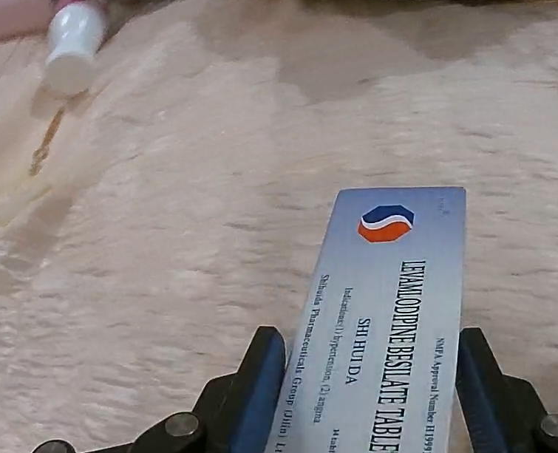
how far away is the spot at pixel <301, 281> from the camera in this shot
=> 20.9 cm.
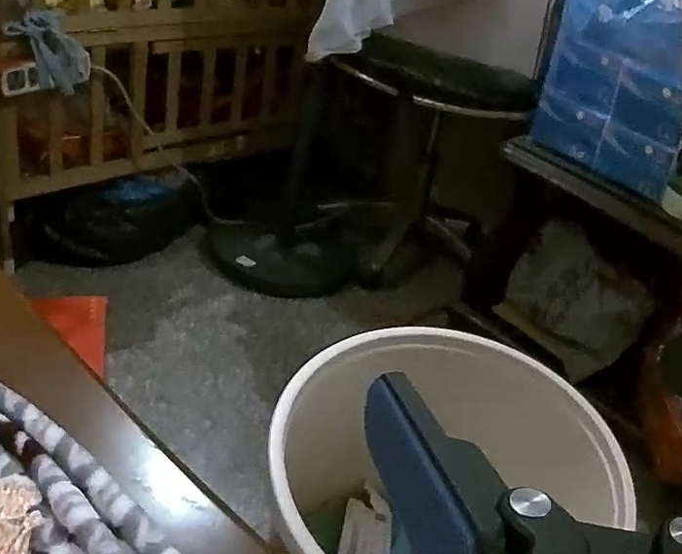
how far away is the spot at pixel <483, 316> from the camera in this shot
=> 117.0 cm.
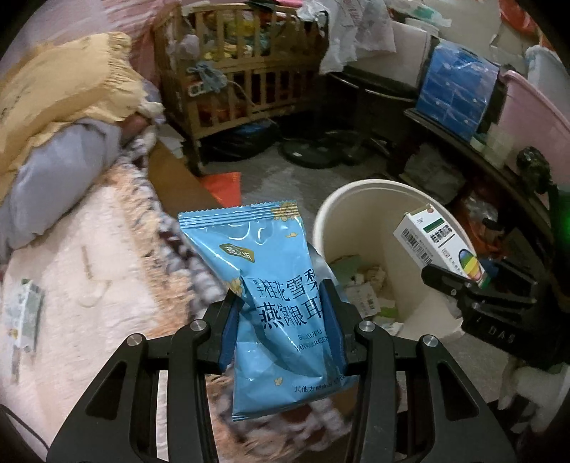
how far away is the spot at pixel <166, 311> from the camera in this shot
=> 17.7 cm.
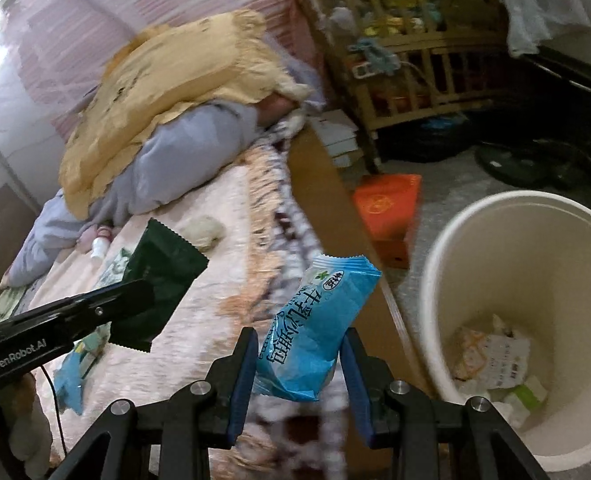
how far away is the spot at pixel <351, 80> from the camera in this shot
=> 84.8 cm.
